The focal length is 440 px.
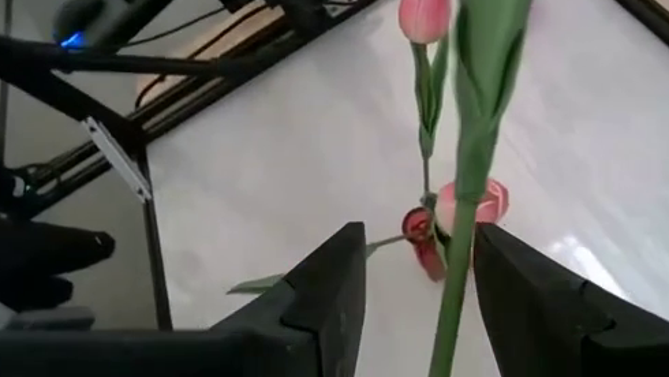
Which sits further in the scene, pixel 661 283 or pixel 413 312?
pixel 413 312

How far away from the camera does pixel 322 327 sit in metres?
0.06

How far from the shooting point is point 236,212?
2.161 ft

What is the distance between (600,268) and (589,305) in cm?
43.9

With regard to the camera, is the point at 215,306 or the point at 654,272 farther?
the point at 215,306

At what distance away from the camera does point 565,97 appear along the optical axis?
0.51 m

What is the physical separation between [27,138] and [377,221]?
108.59 inches

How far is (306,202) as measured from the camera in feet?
2.01

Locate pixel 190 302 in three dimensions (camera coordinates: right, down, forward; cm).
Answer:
(-19.5, 15.5, 63.3)

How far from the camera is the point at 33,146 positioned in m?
2.58

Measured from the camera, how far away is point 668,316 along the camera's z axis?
38.9 cm

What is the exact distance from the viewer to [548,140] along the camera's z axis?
1.637 feet

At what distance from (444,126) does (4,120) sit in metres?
3.11

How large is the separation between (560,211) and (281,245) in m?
0.35

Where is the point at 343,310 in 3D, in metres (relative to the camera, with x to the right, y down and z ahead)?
(0.002, 0.021, 0.077)

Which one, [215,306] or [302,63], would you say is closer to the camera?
[215,306]

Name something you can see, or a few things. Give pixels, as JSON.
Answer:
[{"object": "stem", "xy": [462, 193]}]

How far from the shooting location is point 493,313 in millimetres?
89
